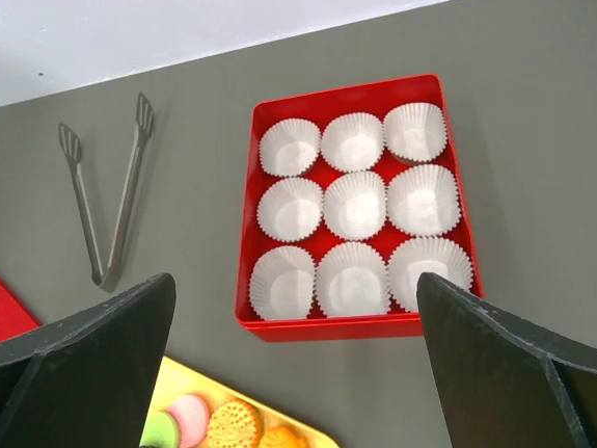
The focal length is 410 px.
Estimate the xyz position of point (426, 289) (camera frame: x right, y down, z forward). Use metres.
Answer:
(0.044, 0.022, 0.139)

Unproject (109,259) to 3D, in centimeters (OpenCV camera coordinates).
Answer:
(-22.1, 4.1, 47.7)

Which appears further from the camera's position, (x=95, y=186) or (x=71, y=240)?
(x=95, y=186)

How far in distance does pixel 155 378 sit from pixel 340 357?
0.834 ft

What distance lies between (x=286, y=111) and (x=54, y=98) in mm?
445

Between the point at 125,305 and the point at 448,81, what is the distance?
0.469 m

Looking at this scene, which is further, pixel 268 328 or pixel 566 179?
pixel 566 179

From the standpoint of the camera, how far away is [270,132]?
1.541 ft

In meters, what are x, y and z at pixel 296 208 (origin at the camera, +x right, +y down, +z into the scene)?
(-0.002, -0.017, 0.440)

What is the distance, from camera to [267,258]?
1.300ft

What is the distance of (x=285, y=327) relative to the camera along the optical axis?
0.338 meters

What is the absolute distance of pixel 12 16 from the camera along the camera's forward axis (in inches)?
22.40

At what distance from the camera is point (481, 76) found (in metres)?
0.467

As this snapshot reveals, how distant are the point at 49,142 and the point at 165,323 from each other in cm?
60.0

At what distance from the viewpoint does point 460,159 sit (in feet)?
1.386

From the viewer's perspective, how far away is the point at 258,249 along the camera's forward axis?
406mm

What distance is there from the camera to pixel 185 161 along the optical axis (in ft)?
1.716

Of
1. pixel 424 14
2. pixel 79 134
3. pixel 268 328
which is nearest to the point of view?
pixel 268 328

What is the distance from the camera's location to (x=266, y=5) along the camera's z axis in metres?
0.562

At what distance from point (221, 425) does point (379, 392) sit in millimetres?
138

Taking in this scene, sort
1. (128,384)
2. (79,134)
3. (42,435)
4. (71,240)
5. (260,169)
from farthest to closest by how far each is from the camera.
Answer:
(79,134) > (71,240) > (260,169) > (128,384) > (42,435)

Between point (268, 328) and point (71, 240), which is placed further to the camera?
point (71, 240)

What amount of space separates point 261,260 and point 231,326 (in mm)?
73
